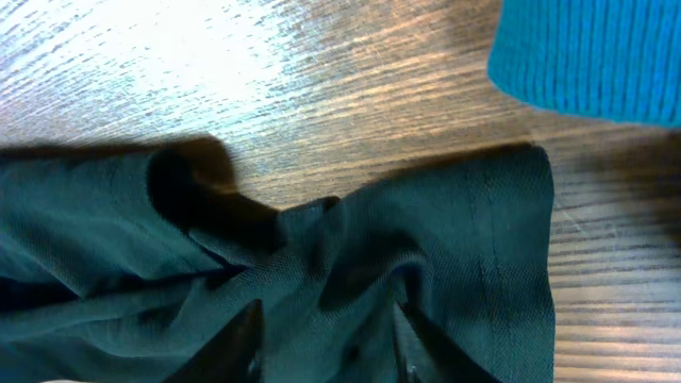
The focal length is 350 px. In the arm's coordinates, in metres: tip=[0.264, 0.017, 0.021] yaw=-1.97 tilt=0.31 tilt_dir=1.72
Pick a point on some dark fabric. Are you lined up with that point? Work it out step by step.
Dark fabric: at (135, 265)
Where the gripper would land: (353, 264)
Error right in the picture ≈ -0.090 m
Error up in the picture ≈ -0.022 m
Picture right, in the arm's axes = (cos(yaw), sin(yaw)) = (cos(-1.97), sin(-1.97)) = (-0.389, -0.921)
Picture up, in the arm's axes = (-sin(yaw), cos(yaw)) = (0.921, -0.389)
Move = error right · picture right + error up · picture up = -0.090 · (-0.389, -0.921) + (-0.022) · (0.921, -0.389) = (0.015, 0.091) m
Goal = tip + move = (0.264, 0.017) + (0.015, 0.091) = (0.279, 0.108) m
Distance to move = √(0.015² + 0.091²) = 0.092 m
Lined up (within 0.02 m)? 0.092 ≥ 0.02, so no
